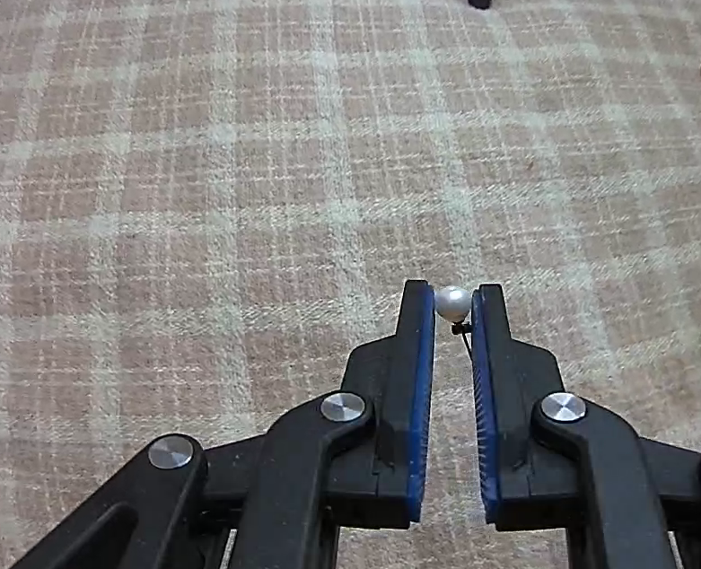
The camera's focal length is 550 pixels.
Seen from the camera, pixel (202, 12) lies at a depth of 25 cm.
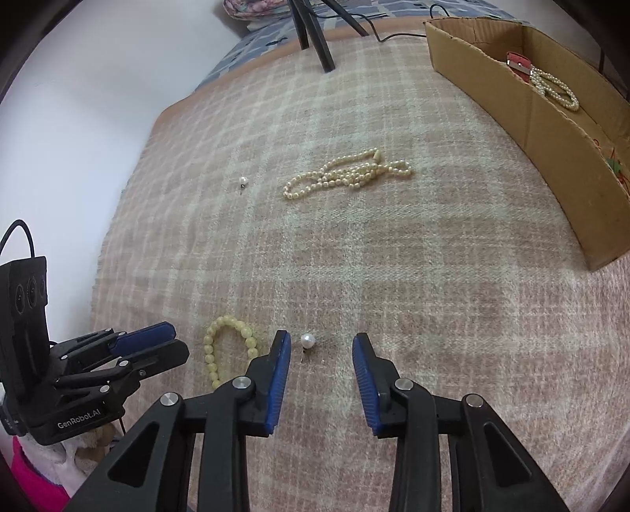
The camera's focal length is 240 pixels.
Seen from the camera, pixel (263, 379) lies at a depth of 8 cm.
